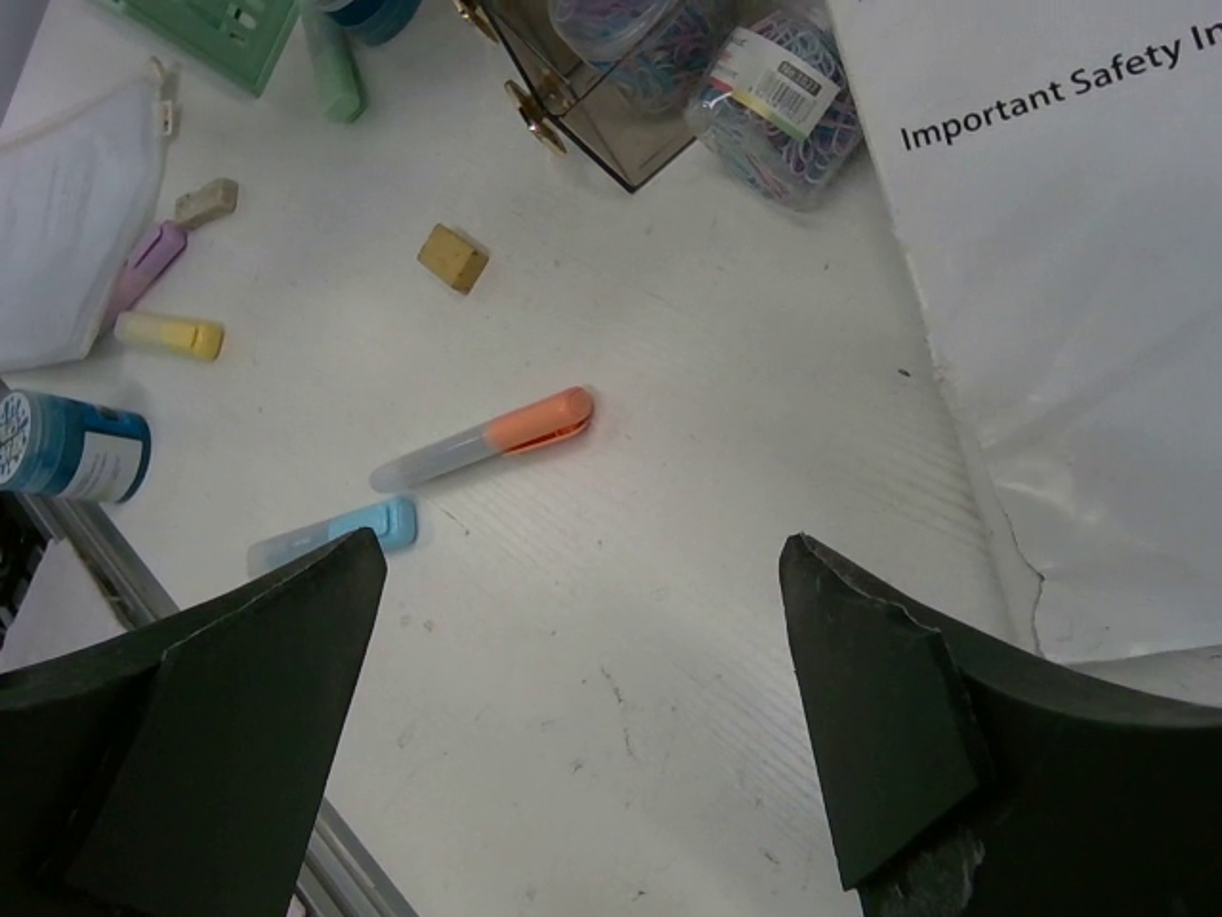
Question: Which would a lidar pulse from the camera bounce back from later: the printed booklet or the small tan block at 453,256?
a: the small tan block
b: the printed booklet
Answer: a

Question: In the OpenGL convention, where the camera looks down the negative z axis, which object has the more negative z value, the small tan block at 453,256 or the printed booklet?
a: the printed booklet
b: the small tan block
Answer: b

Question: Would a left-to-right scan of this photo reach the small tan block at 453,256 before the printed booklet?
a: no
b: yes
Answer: b

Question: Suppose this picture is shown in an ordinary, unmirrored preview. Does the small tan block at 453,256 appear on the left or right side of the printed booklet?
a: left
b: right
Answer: a

